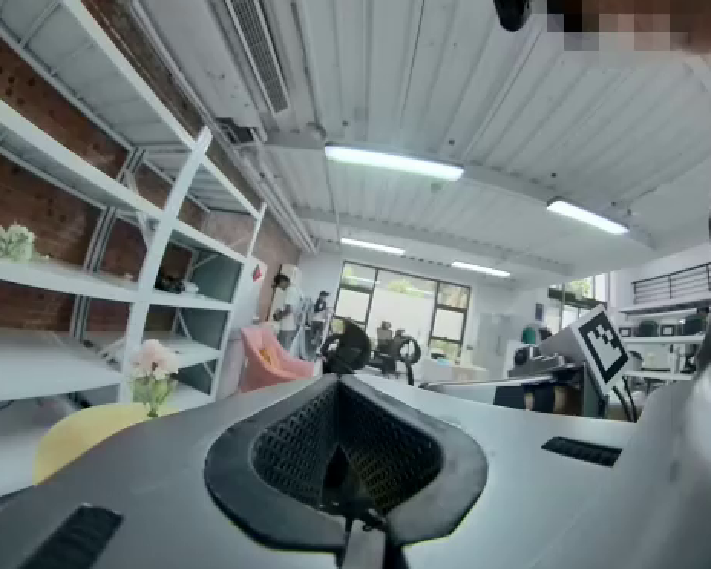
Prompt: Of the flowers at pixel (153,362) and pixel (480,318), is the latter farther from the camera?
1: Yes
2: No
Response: 1

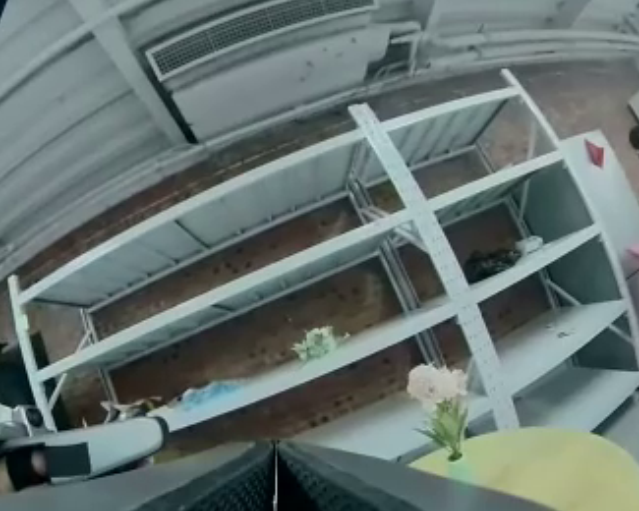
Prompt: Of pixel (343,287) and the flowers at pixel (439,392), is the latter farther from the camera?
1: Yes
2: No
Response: 2

